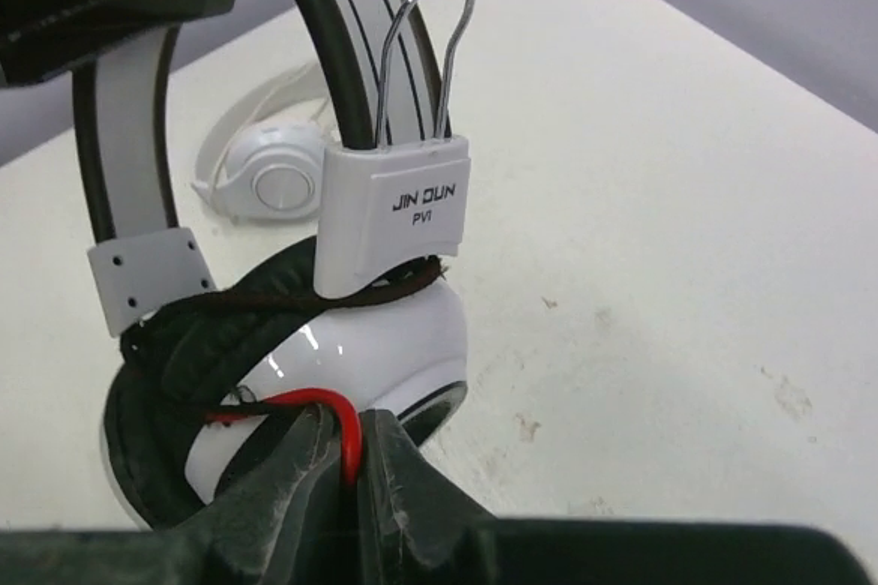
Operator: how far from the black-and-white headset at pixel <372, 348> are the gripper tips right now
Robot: Approximately 2.7 centimeters
